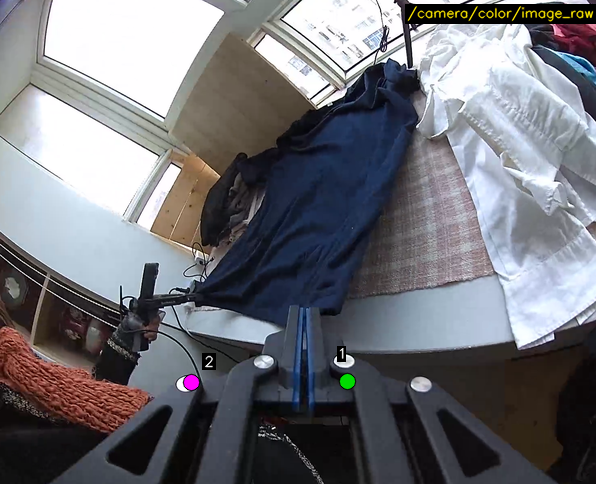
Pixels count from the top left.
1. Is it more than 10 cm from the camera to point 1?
no
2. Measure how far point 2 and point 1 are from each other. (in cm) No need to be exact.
5 cm
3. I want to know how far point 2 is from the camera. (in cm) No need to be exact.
6 cm
